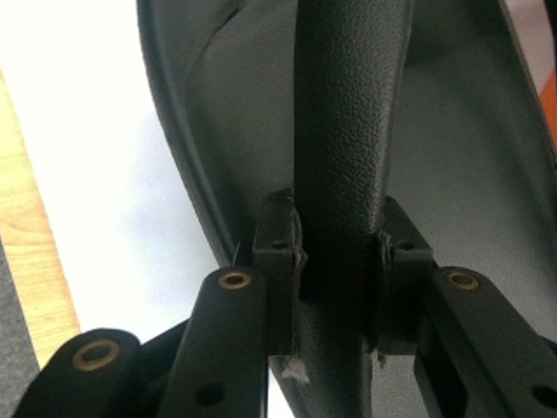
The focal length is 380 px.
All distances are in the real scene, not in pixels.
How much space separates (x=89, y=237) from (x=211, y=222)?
17.6 centimetres

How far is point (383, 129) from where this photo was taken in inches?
3.08

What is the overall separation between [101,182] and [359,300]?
21.4 cm

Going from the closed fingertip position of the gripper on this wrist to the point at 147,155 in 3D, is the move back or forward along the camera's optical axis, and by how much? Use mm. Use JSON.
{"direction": "forward", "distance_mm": 137}

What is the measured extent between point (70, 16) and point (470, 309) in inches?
11.34

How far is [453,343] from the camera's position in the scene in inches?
2.37

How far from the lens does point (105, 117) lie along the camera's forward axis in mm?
249

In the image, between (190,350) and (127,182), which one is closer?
(190,350)

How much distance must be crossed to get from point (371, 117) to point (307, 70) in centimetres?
1.6

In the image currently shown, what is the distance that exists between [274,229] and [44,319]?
9.45 inches

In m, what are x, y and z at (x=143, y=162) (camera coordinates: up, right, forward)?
(0.030, -0.088, 0.250)

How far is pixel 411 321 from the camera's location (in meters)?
0.078

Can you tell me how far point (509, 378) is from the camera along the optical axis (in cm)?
4.9

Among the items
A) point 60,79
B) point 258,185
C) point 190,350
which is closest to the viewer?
point 190,350

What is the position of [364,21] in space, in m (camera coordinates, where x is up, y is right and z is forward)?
(0.036, 0.017, 0.072)

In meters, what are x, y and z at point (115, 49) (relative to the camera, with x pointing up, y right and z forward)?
(0.105, -0.107, 0.250)

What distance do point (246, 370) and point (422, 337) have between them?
40 mm

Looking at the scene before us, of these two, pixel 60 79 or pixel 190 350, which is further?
pixel 60 79

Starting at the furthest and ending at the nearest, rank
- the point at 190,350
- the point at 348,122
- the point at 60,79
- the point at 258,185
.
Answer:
the point at 60,79
the point at 258,185
the point at 348,122
the point at 190,350

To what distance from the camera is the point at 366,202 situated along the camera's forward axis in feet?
0.264

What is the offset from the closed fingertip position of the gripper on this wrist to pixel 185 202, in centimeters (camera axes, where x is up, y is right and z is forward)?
(1.2, -7.5, 13.8)

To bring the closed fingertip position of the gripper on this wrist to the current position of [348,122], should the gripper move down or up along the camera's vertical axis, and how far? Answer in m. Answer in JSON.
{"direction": "up", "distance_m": 0.025}

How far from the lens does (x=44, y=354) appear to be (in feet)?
0.824

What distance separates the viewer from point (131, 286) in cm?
24.7

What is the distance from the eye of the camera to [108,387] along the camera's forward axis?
2.04 inches

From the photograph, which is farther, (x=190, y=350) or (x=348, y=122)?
(x=348, y=122)

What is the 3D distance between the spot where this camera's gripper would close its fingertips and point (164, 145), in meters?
0.171
